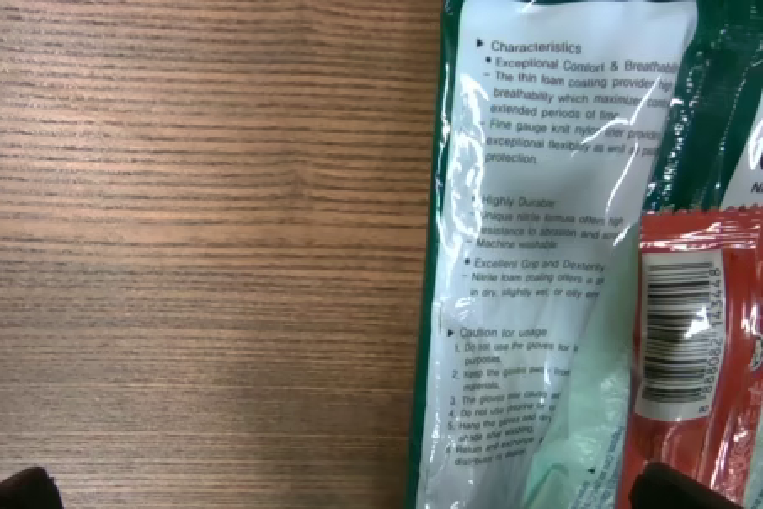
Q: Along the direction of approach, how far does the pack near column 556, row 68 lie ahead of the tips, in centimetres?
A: ~6.2 centimetres.
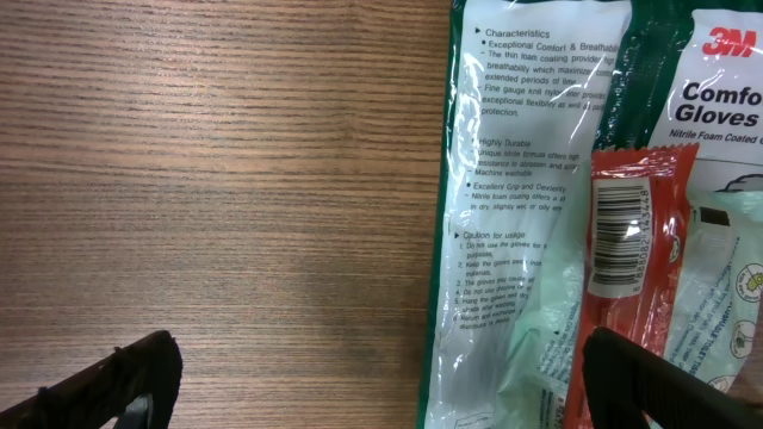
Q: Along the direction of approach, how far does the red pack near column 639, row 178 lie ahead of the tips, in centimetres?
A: ~2.3 centimetres.
